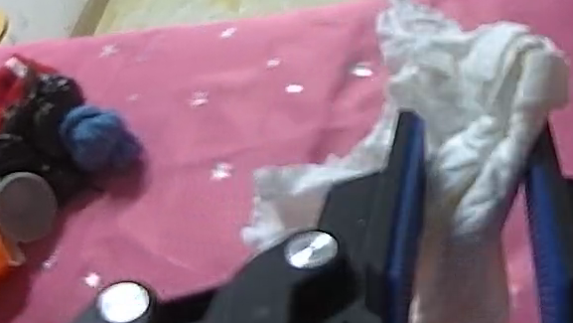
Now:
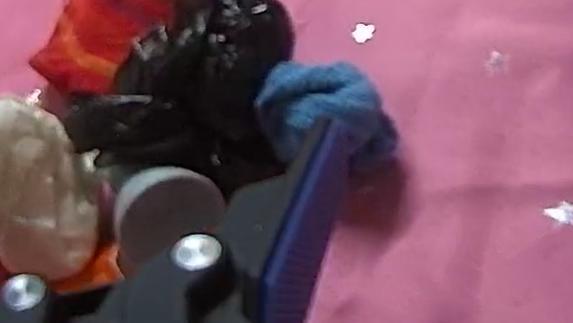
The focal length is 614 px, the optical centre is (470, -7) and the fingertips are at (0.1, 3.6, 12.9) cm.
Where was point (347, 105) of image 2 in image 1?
[99, 122]
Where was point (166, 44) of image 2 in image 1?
[17, 109]
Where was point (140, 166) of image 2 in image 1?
[6, 174]
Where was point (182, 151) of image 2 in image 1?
[28, 164]
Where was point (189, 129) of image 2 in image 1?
[31, 152]
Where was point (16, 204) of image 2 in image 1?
out of view
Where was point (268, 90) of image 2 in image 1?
[65, 123]
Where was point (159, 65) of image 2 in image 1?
[14, 119]
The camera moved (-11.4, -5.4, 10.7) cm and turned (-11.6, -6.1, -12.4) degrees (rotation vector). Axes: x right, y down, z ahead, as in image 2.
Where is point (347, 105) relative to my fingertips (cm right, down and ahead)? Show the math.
In image 1: (99, 122)
Lens distortion: large, but it has little effect on this depth
With the camera's turn undone = (99, 122) rotated by (11.6, 6.1, 12.4) degrees = (181, -77)
Parallax in y = -77 - 105 = -182 px
Pixels from centre = -77 - (-7) = -70 px
Depth = (focal length * move down - pixels from centre * move ahead) / parallax = (614 * (-5.4) - (-70) * 10.7) / (-182) = (-3315.6 - (-749)) / (-182) = -2566.6 / (-182) = 14.1 cm
Right of the camera = (x - centre x) * depth / focal length = (347 - 470) * 14.1 / 614 = -2.8 cm
Down from the camera = (y - centre y) * depth / focal length = (105 - (-7)) * 14.1 / 614 = 2.6 cm
Offset = (right, down, depth) - fingertips = (-2.8, 2.6, 14.1) - (0.1, 3.6, 12.9) = (-2.9, -1.0, 1.2) cm
If I closed now, would that point be between the fingertips? maybe
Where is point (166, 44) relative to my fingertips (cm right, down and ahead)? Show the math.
In image 1: (17, 109)
Lens distortion: large, but it has little effect on this depth
With the camera's turn undone = (17, 109) rotated by (11.6, 6.1, 12.4) degrees = (111, -105)
Parallax in y = -105 - 44 = -149 px
Pixels from centre = -105 - (-7) = -98 px
Depth = (focal length * move down - pixels from centre * move ahead) / parallax = (614 * (-5.4) - (-98) * 10.7) / (-149) = (-3315.6 - (-1048.6)) / (-149) = -2267 / (-149) = 15.2 cm
Right of the camera ≈ -8.3 cm
Down from the camera ≈ 1.4 cm
Offset = (right, down, depth) - fingertips = (-8.3, 1.4, 15.2) - (0.1, 3.6, 12.9) = (-8.4, -2.2, 2.3) cm
If I closed now, would that point be between the fingertips? no
